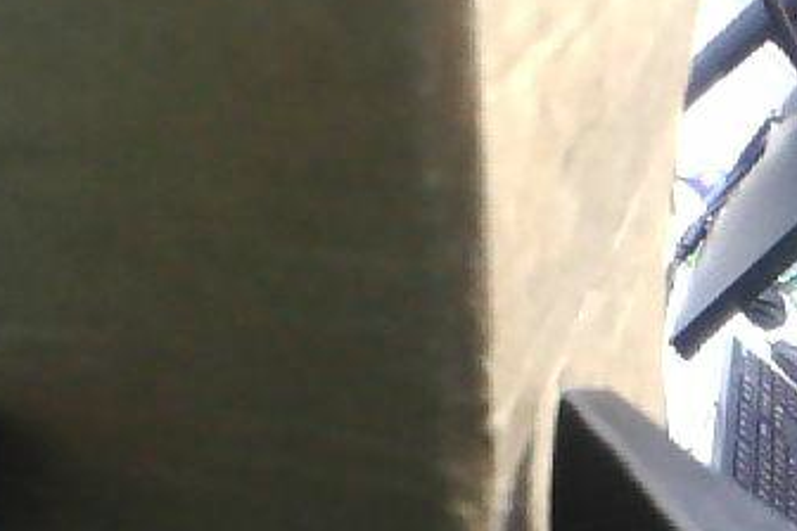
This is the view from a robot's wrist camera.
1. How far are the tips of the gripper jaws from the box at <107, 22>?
5 cm
